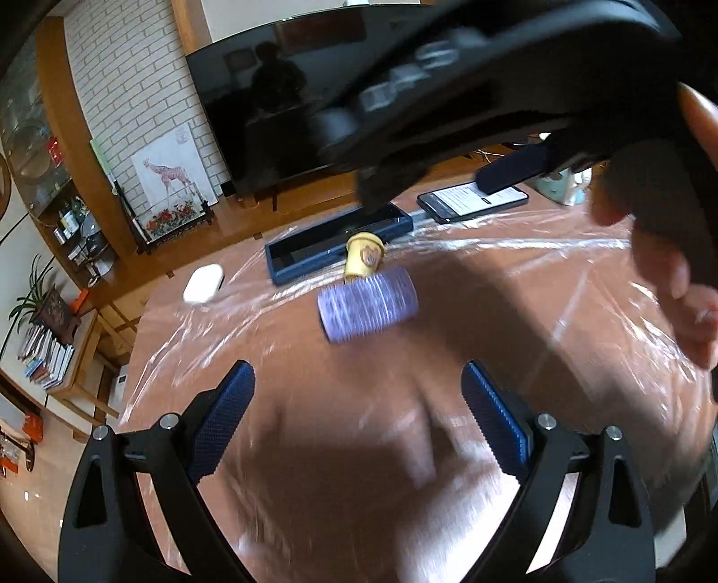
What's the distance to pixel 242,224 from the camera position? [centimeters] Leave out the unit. 107.6
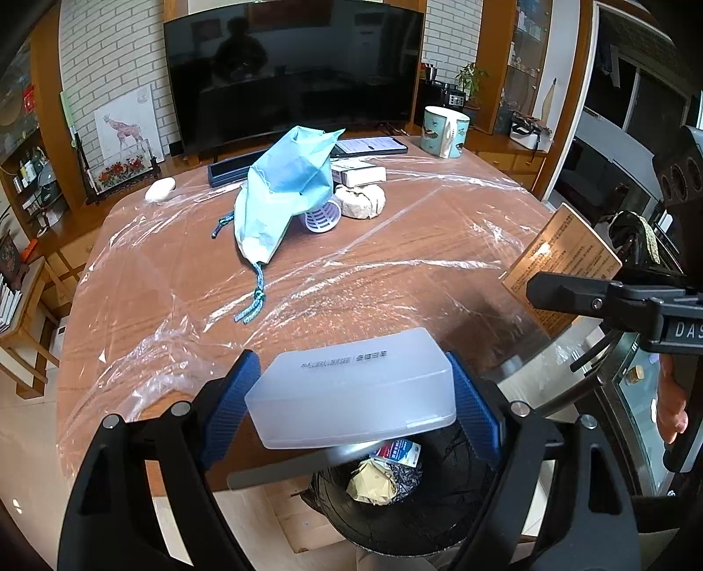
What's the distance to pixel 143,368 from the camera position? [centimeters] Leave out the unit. 16.3
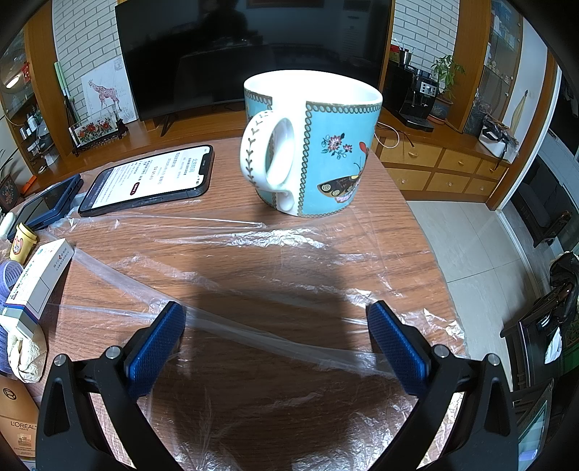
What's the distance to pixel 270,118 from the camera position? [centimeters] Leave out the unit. 8.3
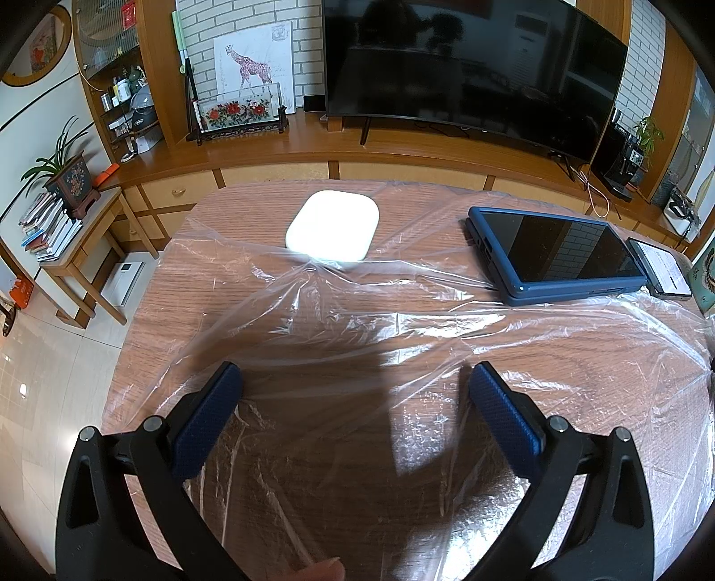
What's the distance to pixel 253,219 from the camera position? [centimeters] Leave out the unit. 16.4
